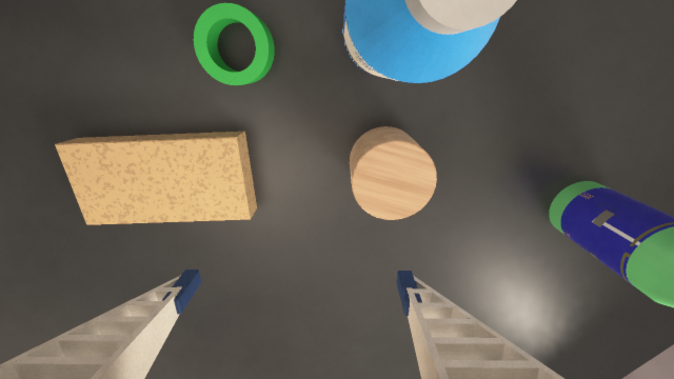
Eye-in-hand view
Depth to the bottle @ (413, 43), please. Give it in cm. 10.3 centimeters
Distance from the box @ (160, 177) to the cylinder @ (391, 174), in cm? 17.2 centimeters
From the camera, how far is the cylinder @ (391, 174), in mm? 198 millimeters
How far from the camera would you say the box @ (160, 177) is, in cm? 22.8 centimeters
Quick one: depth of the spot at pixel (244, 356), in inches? 13.0 inches
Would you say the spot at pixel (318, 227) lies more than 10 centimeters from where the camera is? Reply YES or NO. YES
